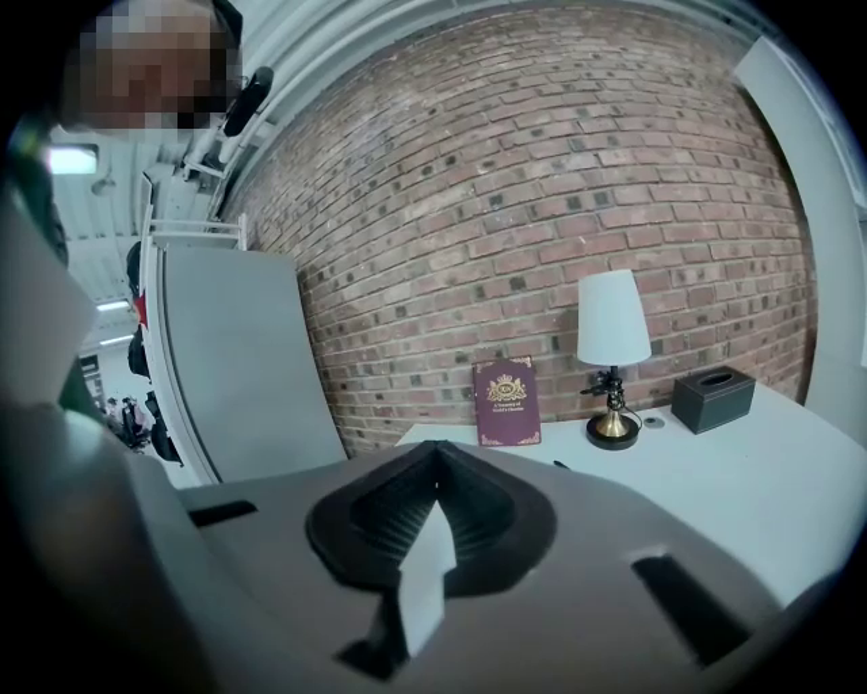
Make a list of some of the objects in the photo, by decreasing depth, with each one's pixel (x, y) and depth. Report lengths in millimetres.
maroon book: [507, 407]; 480 mm
white table lamp: [612, 332]; 307 mm

